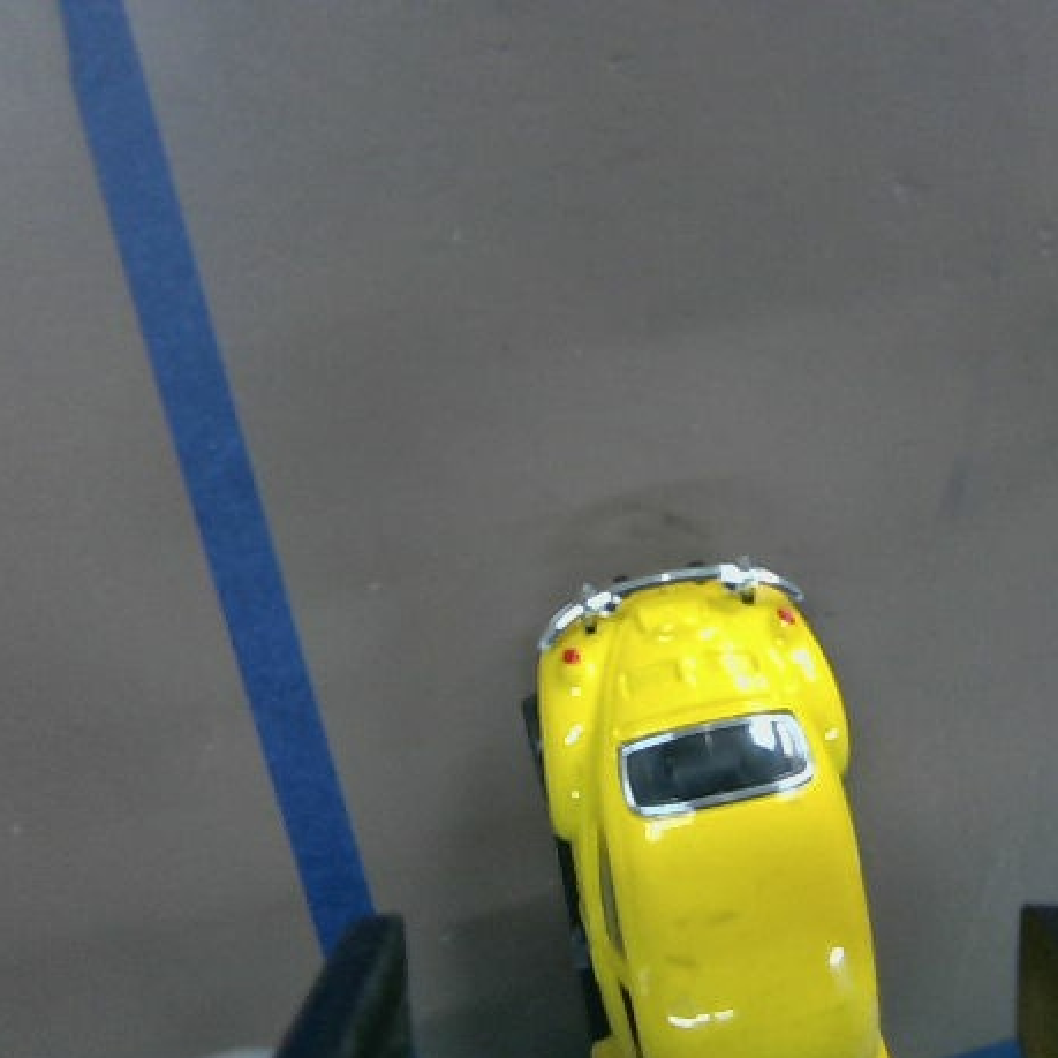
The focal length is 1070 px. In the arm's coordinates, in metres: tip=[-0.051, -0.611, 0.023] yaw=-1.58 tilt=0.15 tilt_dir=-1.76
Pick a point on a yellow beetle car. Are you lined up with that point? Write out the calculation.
Yellow beetle car: at (685, 720)
Going straight down, the gripper lands at: (708, 946)
Offset right in the image ≈ -0.003 m
Offset up in the image ≈ 0.036 m
Image right, in the arm's axes = (cos(yaw), sin(yaw)) = (cos(-1.58), sin(-1.58)) = (-0.009, -1.000)
Image up, in the arm's axes = (-sin(yaw), cos(yaw)) = (1.000, -0.009)
Move = offset right · image right + offset up · image up = -0.003 · (-0.009, -1.000) + 0.036 · (1.000, -0.009) = (0.036, 0.003) m
Target = tip + move = (-0.051, -0.611) + (0.036, 0.003) = (-0.015, -0.608) m
Distance to move = √(0.036² + 0.003²) = 0.036 m
Lined up (within 0.02 m)? 0.036 ≥ 0.02, so no
